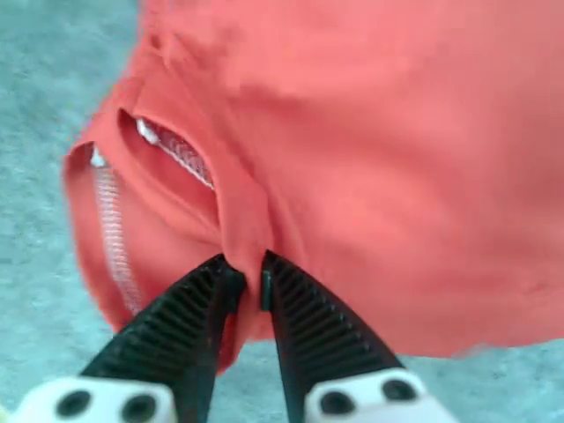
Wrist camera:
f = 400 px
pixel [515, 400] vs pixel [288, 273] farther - pixel [515, 400]
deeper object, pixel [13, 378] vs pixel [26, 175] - pixel [13, 378]
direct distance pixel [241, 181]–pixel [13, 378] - 0.15 m
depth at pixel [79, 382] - 0.08 m
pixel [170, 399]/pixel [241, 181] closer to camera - pixel [170, 399]
